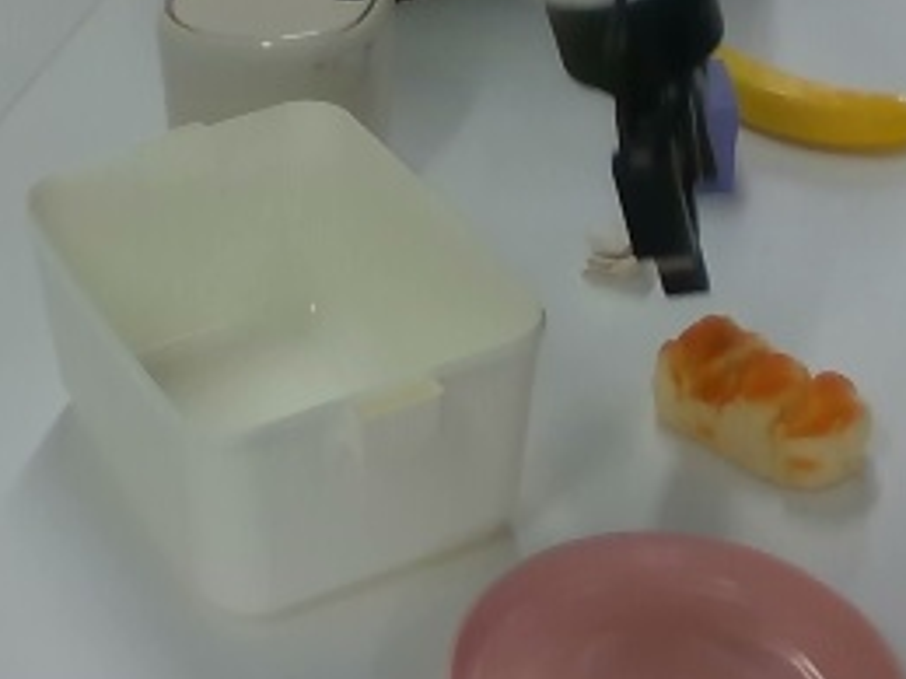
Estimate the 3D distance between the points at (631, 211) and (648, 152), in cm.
2.9
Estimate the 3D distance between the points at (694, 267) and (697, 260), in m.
0.004
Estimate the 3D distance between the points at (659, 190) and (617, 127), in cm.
5.2
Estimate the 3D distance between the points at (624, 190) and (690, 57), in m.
0.065
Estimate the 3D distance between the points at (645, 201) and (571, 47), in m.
0.077
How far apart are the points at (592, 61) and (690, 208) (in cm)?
8.7
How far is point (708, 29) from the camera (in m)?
0.948
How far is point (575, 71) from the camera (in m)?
0.969
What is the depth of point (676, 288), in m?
1.010
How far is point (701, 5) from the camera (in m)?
0.938
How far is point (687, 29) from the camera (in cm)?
93.8
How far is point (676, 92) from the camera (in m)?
0.983
